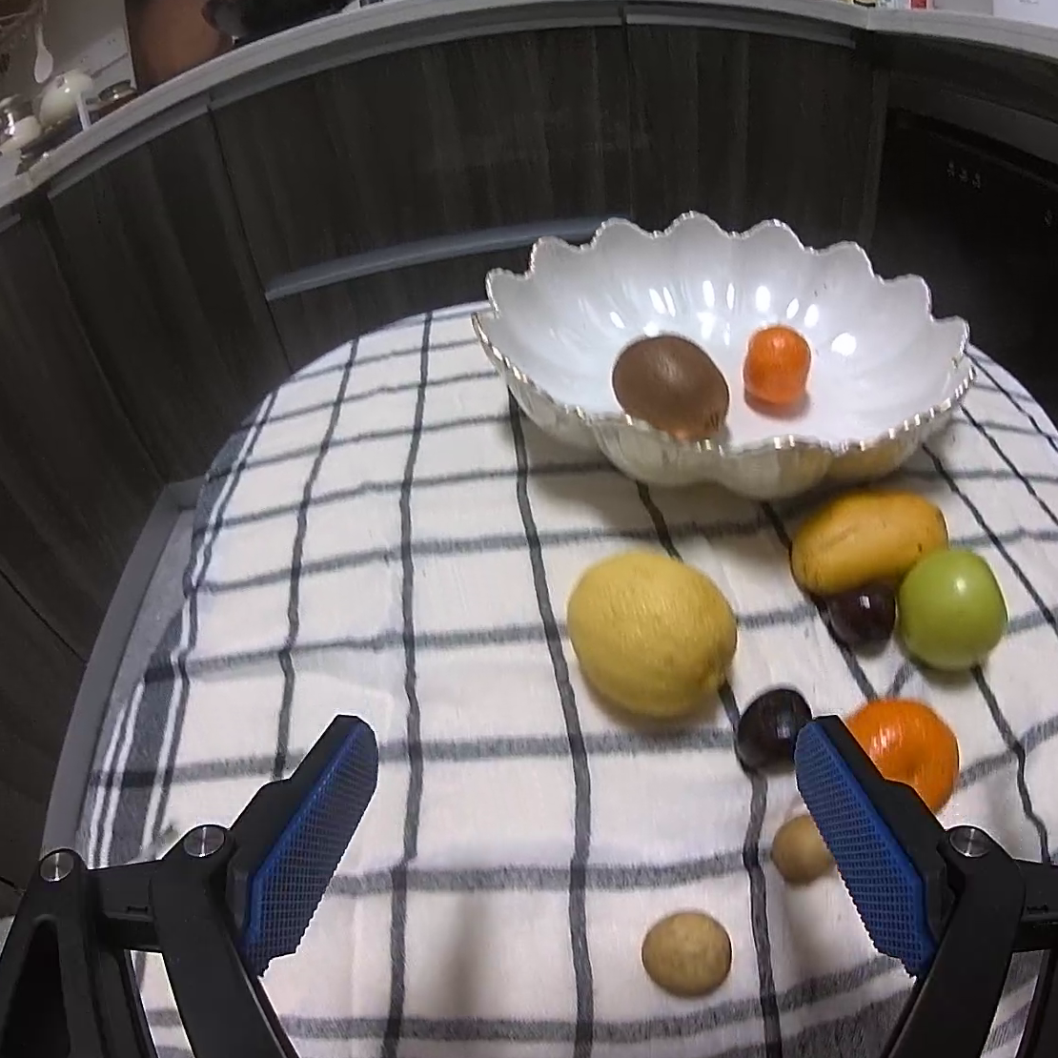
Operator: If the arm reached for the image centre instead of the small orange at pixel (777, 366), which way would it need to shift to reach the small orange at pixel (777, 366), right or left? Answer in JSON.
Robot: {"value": "right"}
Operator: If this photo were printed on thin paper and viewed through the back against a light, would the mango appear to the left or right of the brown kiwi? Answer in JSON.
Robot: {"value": "left"}
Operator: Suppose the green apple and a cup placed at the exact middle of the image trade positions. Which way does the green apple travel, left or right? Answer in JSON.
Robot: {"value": "left"}
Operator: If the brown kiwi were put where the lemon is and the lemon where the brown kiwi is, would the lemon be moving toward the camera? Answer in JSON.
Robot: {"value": "no"}
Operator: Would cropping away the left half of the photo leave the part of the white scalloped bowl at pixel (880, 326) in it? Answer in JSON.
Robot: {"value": "yes"}
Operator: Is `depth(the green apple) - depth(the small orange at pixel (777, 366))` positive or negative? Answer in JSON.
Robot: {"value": "negative"}
